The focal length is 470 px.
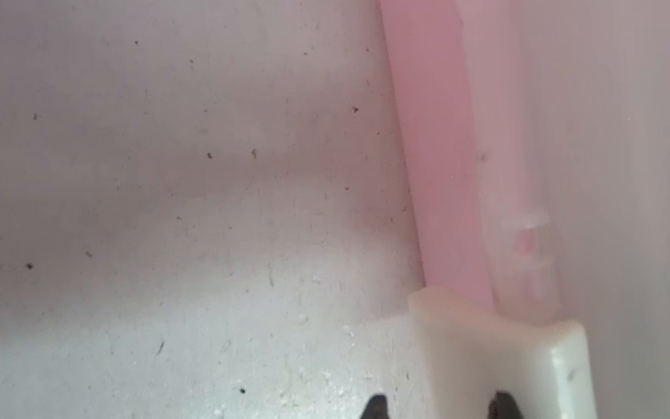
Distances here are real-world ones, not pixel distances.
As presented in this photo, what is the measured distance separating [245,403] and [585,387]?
0.109 metres

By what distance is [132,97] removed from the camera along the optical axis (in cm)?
14.7

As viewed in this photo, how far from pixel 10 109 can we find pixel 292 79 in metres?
0.072

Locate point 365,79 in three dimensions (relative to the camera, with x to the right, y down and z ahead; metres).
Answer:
(0.012, -0.043, 0.163)

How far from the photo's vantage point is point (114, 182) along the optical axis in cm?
14.9

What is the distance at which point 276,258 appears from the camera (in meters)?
0.162

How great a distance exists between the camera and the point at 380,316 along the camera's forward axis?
17.3cm

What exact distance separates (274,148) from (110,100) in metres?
0.045

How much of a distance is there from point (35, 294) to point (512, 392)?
0.409 feet

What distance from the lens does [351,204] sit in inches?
6.54

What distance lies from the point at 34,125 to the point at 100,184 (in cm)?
2.1

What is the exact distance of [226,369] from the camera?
0.161 metres

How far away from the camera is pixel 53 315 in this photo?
0.148 meters

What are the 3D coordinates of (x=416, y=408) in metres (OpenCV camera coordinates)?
(0.032, 0.068, 0.181)

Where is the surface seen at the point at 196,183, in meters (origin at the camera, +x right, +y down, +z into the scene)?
(-0.039, -0.008, 0.154)

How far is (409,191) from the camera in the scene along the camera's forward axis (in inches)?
6.78

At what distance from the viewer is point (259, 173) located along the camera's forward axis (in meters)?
0.158

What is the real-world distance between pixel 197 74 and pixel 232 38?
15mm
